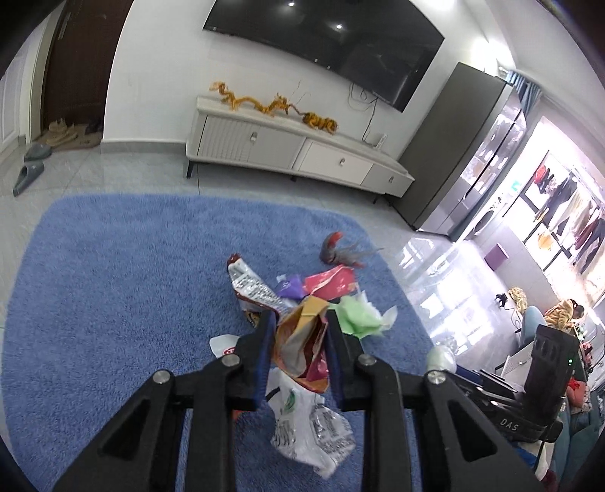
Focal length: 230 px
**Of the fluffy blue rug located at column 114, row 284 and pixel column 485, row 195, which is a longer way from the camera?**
It's pixel column 485, row 195.

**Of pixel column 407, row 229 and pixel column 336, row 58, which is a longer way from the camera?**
It's pixel column 407, row 229.

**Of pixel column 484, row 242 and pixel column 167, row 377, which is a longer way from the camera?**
It's pixel column 484, row 242.

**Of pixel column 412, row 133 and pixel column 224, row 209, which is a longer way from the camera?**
It's pixel column 412, row 133.

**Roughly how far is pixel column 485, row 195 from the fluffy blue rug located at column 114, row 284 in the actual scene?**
Around 2.95m.

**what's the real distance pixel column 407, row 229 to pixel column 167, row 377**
Looks like 2.07m.

